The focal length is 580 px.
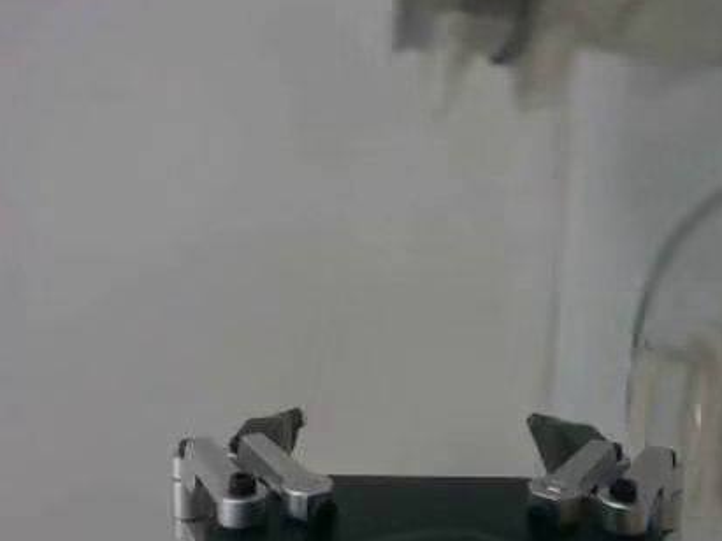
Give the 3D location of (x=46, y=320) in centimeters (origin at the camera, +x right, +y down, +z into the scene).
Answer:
(-36.6, 5.9, 69.2)

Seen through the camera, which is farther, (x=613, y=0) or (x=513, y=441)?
(x=513, y=441)

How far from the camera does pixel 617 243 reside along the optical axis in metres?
0.500

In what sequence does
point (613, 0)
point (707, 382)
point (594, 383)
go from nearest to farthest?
point (613, 0), point (707, 382), point (594, 383)

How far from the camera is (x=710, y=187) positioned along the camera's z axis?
37.1cm

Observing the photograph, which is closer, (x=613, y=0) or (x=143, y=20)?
(x=613, y=0)

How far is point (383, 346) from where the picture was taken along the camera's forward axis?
2.217 feet

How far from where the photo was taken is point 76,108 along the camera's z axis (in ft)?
2.257

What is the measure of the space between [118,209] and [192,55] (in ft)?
0.646

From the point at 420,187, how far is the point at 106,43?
39.7cm

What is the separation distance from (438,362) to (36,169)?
0.518 m

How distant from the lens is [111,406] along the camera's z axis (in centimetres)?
69.0

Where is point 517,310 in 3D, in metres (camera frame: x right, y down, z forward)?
(0.184, 0.046, 0.668)

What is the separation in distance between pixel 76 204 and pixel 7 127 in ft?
0.391

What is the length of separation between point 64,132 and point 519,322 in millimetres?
572

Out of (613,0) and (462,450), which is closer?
(613,0)

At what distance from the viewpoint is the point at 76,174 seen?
689 millimetres

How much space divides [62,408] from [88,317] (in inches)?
4.44

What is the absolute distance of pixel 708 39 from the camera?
0.345 meters

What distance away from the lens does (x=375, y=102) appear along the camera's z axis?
0.674 metres

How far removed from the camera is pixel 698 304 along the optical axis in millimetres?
386

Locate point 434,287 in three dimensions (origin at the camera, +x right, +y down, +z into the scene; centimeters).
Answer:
(8.7, 2.0, 67.3)

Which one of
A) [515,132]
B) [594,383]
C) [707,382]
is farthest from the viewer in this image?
[515,132]
